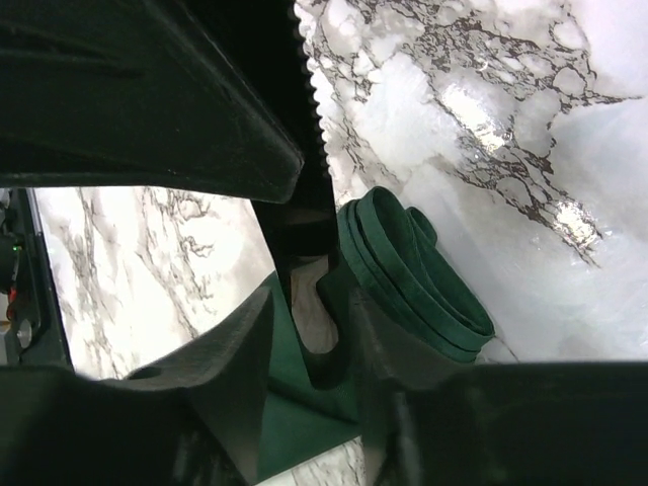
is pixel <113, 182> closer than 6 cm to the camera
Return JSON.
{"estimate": false}
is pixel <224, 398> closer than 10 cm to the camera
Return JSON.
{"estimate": true}
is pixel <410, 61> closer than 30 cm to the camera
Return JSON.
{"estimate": true}
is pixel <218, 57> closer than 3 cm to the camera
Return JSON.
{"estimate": false}
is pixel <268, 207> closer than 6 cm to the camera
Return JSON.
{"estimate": false}
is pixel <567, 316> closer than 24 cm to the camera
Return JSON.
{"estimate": true}
